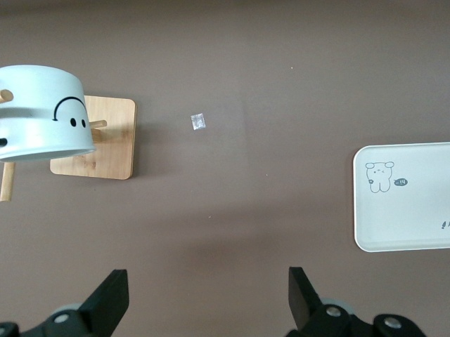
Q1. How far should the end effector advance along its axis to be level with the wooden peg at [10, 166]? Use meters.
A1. 0.155 m

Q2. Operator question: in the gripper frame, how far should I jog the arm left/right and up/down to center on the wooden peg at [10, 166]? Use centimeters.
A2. left 24.3 cm; up 5.4 cm

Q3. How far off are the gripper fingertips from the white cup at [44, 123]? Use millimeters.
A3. 228 mm

